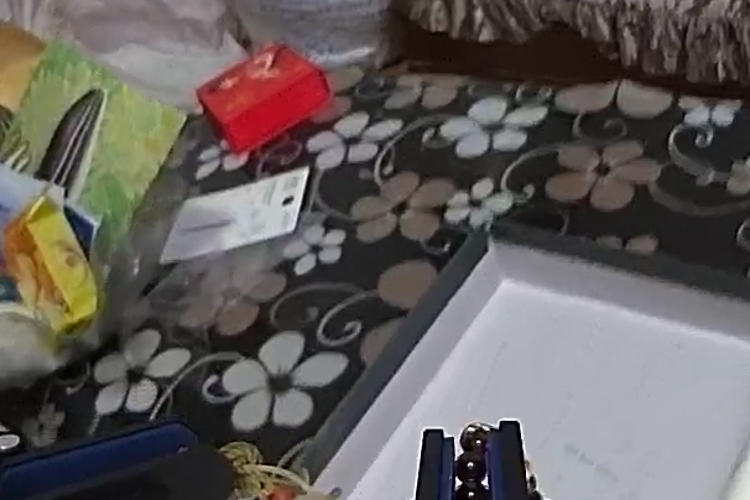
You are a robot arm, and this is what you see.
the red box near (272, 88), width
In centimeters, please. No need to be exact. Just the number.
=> 9
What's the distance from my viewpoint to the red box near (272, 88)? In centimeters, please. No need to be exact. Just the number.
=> 58
